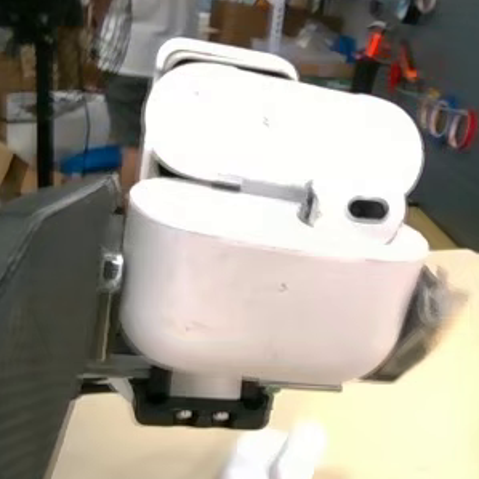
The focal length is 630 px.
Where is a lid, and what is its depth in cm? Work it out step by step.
Pixel: (221, 124)
Edges: (144, 118), (419, 135)
Size in pixels = sqrt((419 - 144)**2 + (135 - 118)**2) = 276 px
Actual size ~ 5.3 cm
Depth = focal length * actual size / size in pixels = 630 * 5.3 / 276 = 12.1 cm
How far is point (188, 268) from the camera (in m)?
0.100
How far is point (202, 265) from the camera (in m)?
0.100
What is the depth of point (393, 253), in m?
0.107
